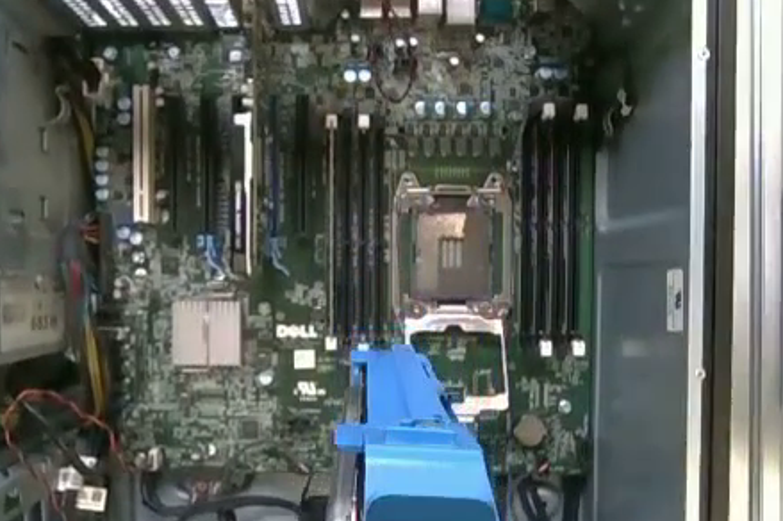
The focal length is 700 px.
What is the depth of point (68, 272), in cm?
38.7
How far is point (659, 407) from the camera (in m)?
0.350
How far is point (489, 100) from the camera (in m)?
0.447
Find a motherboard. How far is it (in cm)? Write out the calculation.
Pixel: (370, 181)
Endpoints: (109, 254), (591, 234)
Size in pixels = sqrt((591 - 109)^2 + (254 - 234)^2) = 482 px
True size: about 31.3 cm
Distance from the camera = focal length * true size / size in pixels = 700 * 31.3 / 482 = 45.5 cm
